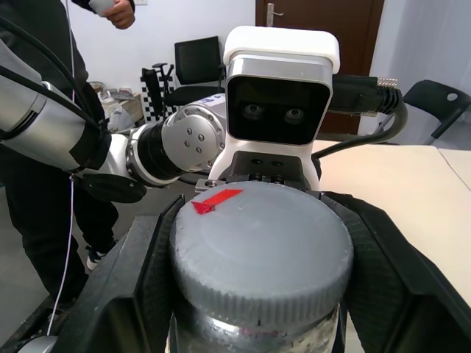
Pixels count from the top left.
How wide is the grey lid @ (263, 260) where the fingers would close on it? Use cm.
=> 4.3
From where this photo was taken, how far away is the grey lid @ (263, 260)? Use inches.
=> 2.6
